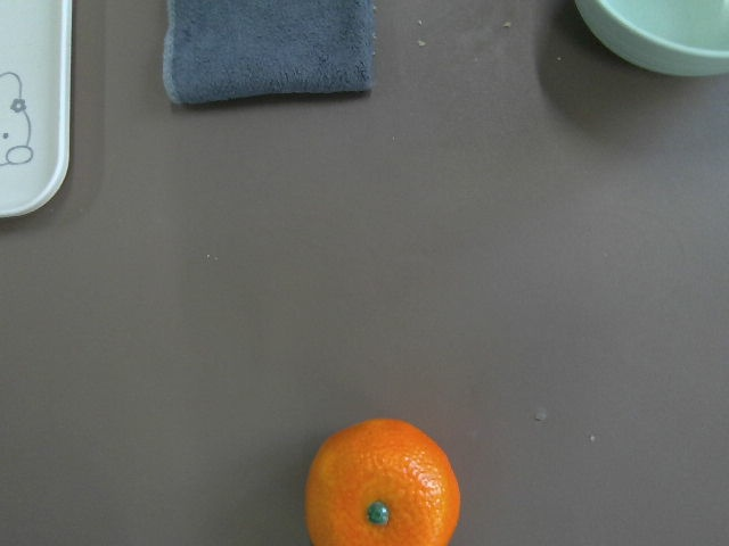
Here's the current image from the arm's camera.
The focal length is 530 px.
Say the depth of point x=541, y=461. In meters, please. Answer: 0.271m
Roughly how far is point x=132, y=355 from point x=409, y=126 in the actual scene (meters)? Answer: 0.208m
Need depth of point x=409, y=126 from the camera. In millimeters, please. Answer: 303mm
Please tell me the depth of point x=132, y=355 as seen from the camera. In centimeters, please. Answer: 30.5cm
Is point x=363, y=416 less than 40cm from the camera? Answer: yes
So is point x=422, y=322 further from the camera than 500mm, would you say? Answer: no
